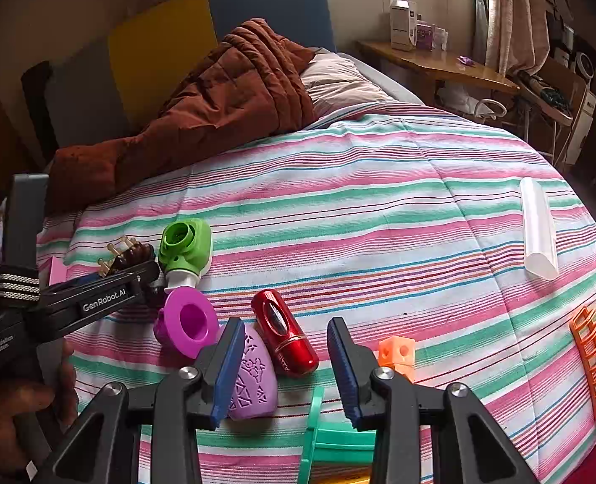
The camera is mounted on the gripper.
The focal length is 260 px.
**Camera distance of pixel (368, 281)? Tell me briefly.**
About 21.4 centimeters.

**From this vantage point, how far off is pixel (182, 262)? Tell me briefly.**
20.5 centimeters from the camera.

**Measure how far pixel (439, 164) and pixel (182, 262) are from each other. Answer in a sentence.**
The distance is about 33.0 centimeters.

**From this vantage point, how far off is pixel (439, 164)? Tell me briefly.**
Maybe 30.0 centimeters.

